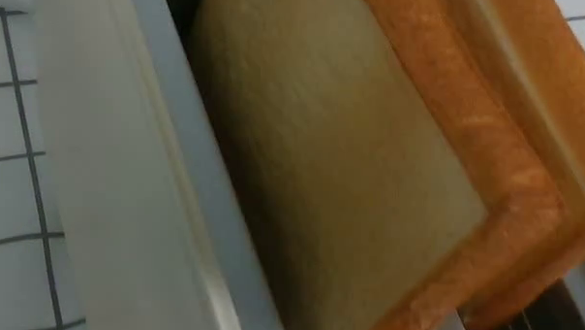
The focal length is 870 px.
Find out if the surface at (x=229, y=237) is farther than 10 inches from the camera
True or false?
false
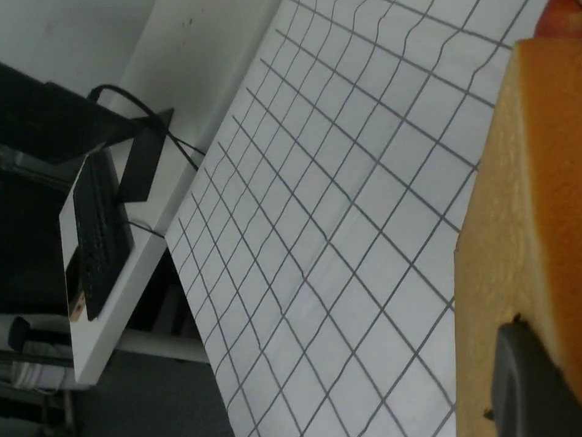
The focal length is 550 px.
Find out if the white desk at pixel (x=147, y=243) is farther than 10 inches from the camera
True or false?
true
